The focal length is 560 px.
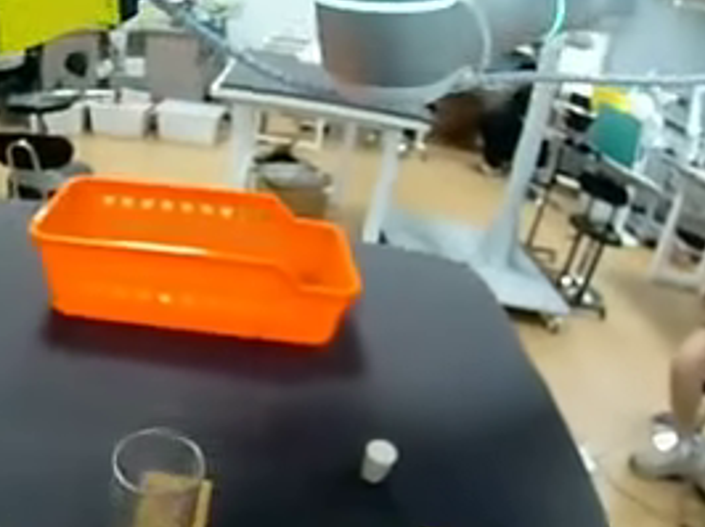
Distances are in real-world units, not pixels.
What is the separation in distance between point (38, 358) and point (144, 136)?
3415 millimetres

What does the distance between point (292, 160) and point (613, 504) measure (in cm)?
199.7

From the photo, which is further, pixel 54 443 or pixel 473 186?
pixel 473 186

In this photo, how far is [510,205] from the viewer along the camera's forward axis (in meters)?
2.520

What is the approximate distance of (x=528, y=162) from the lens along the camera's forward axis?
2.440 metres

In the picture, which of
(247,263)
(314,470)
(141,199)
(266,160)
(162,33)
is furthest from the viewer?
(162,33)

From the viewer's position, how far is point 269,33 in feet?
15.746

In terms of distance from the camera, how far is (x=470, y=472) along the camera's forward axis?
424mm

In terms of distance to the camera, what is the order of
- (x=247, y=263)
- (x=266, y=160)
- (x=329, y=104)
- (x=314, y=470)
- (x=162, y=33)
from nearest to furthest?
(x=314, y=470)
(x=247, y=263)
(x=329, y=104)
(x=266, y=160)
(x=162, y=33)

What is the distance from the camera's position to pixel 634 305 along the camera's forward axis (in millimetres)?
2984

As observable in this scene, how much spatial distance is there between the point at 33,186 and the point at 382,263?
1414 mm

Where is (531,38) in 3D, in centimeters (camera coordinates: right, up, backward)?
(16.7, 19.7, -45.4)

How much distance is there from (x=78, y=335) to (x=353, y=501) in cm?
27.7

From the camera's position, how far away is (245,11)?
4.673 meters

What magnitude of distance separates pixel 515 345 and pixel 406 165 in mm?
3703

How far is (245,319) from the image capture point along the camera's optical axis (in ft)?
1.618

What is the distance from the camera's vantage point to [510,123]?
4692 millimetres

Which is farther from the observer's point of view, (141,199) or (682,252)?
(682,252)

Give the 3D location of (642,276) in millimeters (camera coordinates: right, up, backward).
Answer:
(2002, -24, -3485)

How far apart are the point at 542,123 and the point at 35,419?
239.2 centimetres

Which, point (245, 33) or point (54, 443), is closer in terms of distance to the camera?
point (54, 443)

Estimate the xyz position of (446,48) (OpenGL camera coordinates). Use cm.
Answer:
(7.1, 14.8, -37.0)

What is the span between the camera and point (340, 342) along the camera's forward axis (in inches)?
21.22
